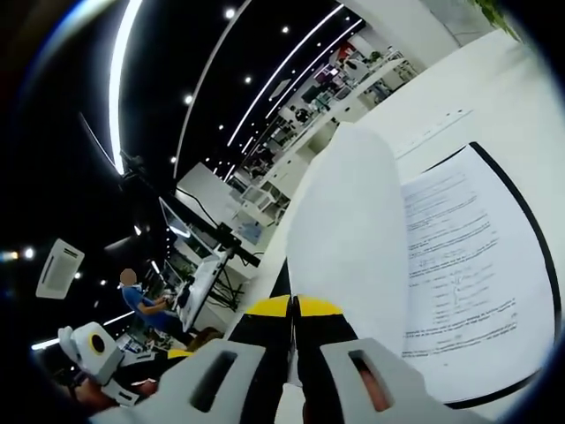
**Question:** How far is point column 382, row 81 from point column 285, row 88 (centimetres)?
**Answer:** My estimate is 319.8 cm.

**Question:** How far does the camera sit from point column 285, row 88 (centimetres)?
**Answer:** 511.2 cm from the camera.

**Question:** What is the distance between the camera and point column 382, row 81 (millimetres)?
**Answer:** Somewhere near 3182 mm.

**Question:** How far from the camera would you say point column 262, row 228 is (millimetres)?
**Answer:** 4131 mm or so.

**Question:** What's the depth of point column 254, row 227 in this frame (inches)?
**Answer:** Estimated at 160.0 in.

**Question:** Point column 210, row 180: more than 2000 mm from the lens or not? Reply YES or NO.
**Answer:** YES

